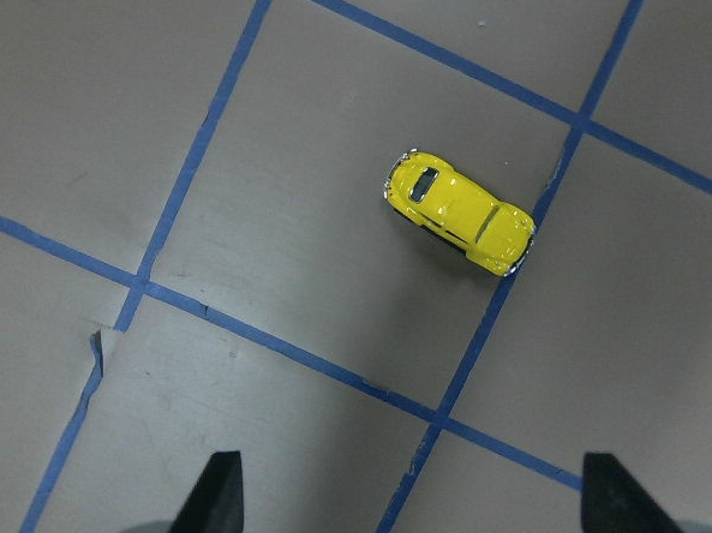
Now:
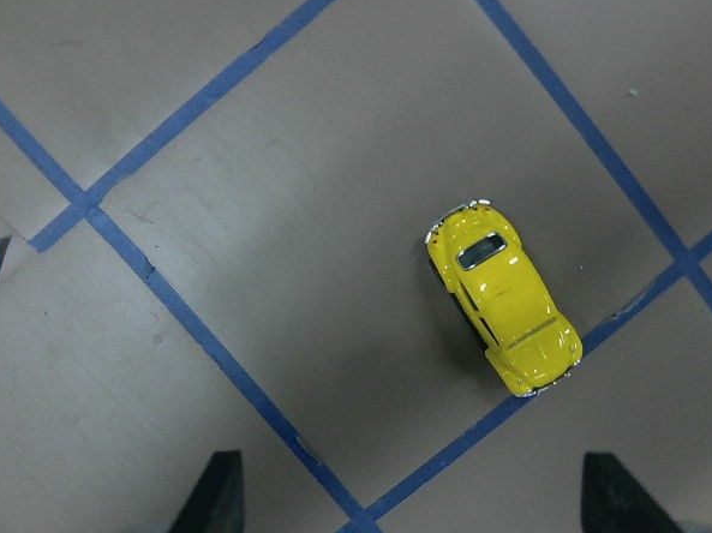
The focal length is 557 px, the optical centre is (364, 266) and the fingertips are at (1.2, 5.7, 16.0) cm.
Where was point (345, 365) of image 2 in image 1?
[372, 313]
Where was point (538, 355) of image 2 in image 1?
[502, 239]
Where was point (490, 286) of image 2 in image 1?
[444, 207]
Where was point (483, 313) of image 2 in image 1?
[445, 226]
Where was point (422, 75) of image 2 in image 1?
[328, 84]
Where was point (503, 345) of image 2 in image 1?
[470, 241]
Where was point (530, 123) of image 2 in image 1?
[419, 80]
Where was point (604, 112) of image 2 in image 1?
[468, 47]
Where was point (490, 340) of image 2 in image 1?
[461, 244]
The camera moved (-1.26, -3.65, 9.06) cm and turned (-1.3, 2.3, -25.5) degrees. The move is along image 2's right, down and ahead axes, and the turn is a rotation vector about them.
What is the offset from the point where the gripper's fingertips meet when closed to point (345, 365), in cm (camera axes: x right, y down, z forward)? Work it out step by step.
In image 1: (372, 313)
Lens distortion: small
Without the rotation = (372, 313) rotated by (1.3, -2.3, 25.5) degrees = (332, 295)
Parallax in y = 295 - 365 = -70 px
Pixels from centre = 295 - 266 = 29 px
Depth = (focal length · move down - pixels from centre · move ahead) / parallax = (557 · (-3.65) - 29 · 9.06) / (-70) = (-2033.05 - 262.74) / (-70) = -2295.79 / (-70) = 32.8 cm
Right of the camera = (x - centre x) · depth / focal length = (345 - 364) · 32.8 / 557 = -1.1 cm
Down from the camera = (y - centre y) · depth / focal length = (365 - 266) · 32.8 / 557 = 5.8 cm
From the fingertips = (right, down, depth) - fingertips = (-1.1, 5.8, 32.8) - (1.2, 5.7, 16.0) = (-2.3, 0.1, 16.8) cm
Between the fingers? no
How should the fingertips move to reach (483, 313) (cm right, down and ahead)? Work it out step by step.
In image 1: (445, 226)
Lens distortion: small
Without the rotation = (445, 226) rotated by (1.3, -2.3, 25.5) degrees = (435, 248)
Parallax in y = 248 - 313 = -65 px
Pixels from centre = 248 - 266 = -18 px
Depth = (focal length · move down - pixels from centre · move ahead) / parallax = (557 · (-3.65) - (-18) · 9.06) / (-65) = (-2033.05 - (-163.08)) / (-65) = -1869.97 / (-65) = 28.8 cm
Right of the camera = (x - centre x) · depth / focal length = (483 - 364) · 28.8 / 557 = 6.2 cm
Down from the camera = (y - centre y) · depth / focal length = (313 - 266) · 28.8 / 557 = 2.4 cm
From the fingertips = (right, down, depth) - fingertips = (6.2, 2.4, 28.8) - (1.2, 5.7, 16.0) = (5.0, -3.3, 12.8) cm
Between the fingers? no
